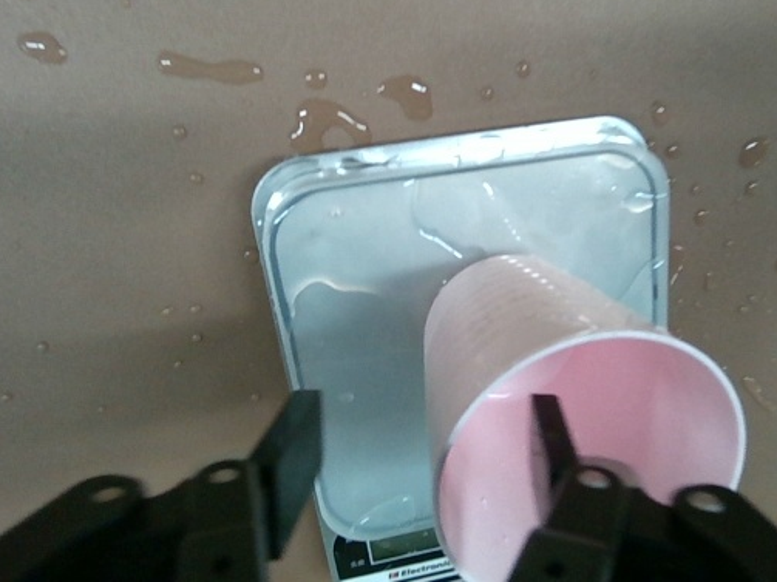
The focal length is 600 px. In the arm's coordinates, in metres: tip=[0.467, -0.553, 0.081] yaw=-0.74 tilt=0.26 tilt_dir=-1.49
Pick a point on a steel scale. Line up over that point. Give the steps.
Steel scale: pixel (351, 304)
Going straight down, the gripper lands at: (424, 444)
Error right in the image ≈ -0.018 m
Error up in the image ≈ 0.021 m
Image right, in the arm's axes = (cos(yaw), sin(yaw)) = (cos(-0.74), sin(-0.74)) = (0.738, -0.674)
Image up, in the arm's axes = (-sin(yaw), cos(yaw)) = (0.674, 0.738)
Move = error right * image right + error up * image up = -0.018 * (0.738, -0.674) + 0.021 * (0.674, 0.738) = (0.001, 0.028) m
Target = tip + move = (0.467, -0.553) + (0.001, 0.028) = (0.468, -0.525) m
Distance to move = sqrt(0.001^2 + 0.028^2) = 0.028 m
Already lined up (within 0.02 m)? 0.028 >= 0.02, so no
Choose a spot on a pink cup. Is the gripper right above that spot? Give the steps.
Pink cup: pixel (581, 397)
Going straight down, the gripper lands at: (424, 444)
Error right in the image ≈ 0.058 m
Error up in the image ≈ -0.011 m, after correcting for the viewing angle (in raw pixels, the point is above the landing spot)
Image right, in the arm's axes = (cos(yaw), sin(yaw)) = (cos(-0.74), sin(-0.74)) = (0.738, -0.674)
Image up, in the arm's axes = (-sin(yaw), cos(yaw)) = (0.674, 0.738)
Move = error right * image right + error up * image up = 0.058 * (0.738, -0.674) + (-0.011) * (0.674, 0.738) = (0.035, -0.047) m
Target = tip + move = (0.467, -0.553) + (0.035, -0.047) = (0.502, -0.600) m
Distance to move = sqrt(0.035^2 + (-0.047)^2) = 0.059 m
Lined up (within 0.02 m)? 0.059 >= 0.02, so no
